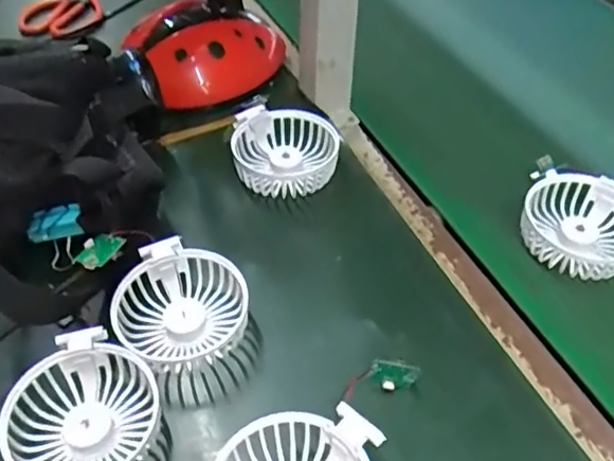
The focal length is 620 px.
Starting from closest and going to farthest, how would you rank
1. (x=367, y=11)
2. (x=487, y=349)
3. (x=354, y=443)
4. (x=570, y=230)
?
1. (x=354, y=443)
2. (x=487, y=349)
3. (x=570, y=230)
4. (x=367, y=11)

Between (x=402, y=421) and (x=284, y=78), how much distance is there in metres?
0.368

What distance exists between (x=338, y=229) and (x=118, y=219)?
171 mm

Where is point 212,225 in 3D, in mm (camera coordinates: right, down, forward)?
(-79, -4, 508)

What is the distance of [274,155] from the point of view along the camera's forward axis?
52.5 cm

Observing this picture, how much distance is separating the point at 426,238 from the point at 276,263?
0.119 m

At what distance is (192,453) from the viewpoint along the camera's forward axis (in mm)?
370

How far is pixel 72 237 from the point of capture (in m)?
0.446

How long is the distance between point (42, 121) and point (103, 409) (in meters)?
0.198

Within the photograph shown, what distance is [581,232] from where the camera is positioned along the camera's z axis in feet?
1.561

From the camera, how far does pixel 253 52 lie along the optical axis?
1.958 feet

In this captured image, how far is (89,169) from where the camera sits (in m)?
0.406

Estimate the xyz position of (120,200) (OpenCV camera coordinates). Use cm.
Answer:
(-13.2, -2.1, 43.3)

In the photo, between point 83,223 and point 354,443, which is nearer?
point 354,443

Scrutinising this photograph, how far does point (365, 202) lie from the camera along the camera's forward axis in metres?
0.507

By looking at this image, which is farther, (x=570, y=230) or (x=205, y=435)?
(x=570, y=230)

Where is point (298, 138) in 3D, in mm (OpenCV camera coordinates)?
(-8, -82, 547)

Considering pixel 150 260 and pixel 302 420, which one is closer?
pixel 302 420

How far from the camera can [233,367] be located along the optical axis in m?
0.414

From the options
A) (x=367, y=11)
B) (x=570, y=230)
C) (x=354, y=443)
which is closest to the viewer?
(x=354, y=443)

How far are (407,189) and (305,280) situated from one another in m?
0.126

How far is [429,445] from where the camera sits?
36.9cm

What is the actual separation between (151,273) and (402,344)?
181mm
